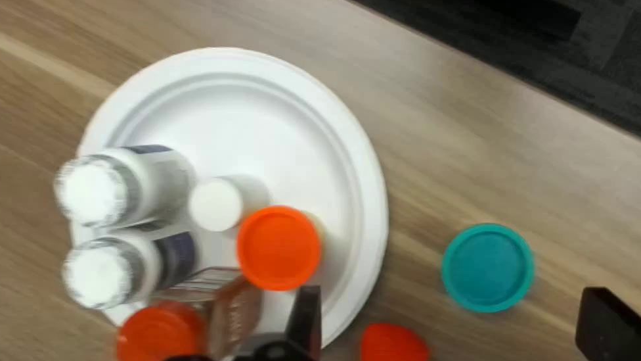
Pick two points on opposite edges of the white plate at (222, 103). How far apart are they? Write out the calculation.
Actual size: about 19.8 cm
Edge pixels: (138, 72), (381, 259)
Size in pixels = sqrt((381 - 138)^2 + (259 - 72)^2) = 307 px
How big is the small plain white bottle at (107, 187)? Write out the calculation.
Actual size: about 8.7 cm
Edge pixels: (55, 192), (193, 181)
Size in pixels = sqrt((193 - 55)^2 + (192 - 181)^2) = 138 px
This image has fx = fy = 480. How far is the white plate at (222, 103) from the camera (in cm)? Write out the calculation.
Depth = focal length * actual size / size in pixels = 480 * 19.8 / 307 = 31.0 cm
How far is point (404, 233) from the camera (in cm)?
32.8
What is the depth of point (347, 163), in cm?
31.2
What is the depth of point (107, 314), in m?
0.364
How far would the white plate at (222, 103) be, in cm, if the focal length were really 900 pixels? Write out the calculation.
Depth = focal length * actual size / size in pixels = 900 * 19.8 / 307 = 58.0 cm
